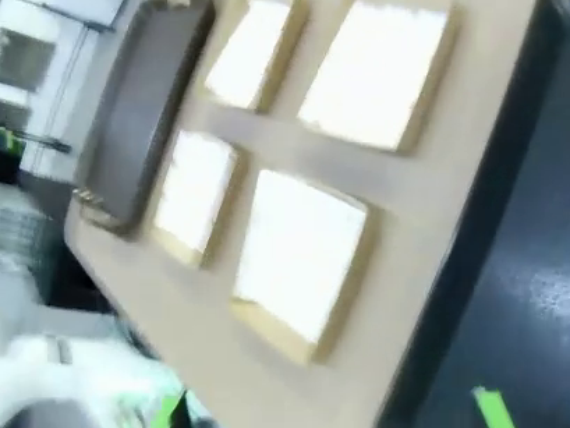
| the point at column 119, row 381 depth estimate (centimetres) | 85.7 |
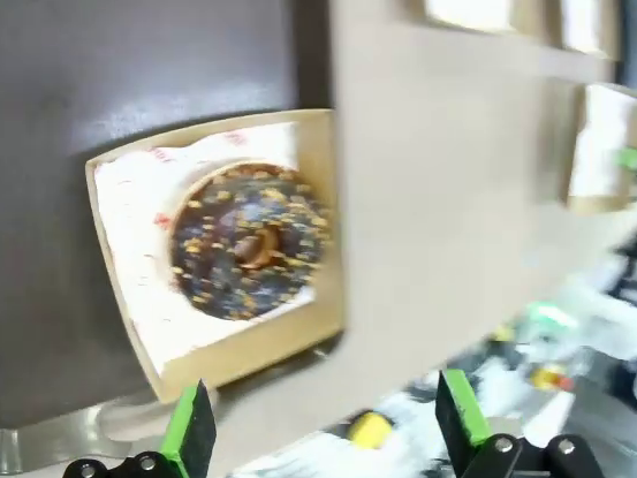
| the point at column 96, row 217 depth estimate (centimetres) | 18.0 |
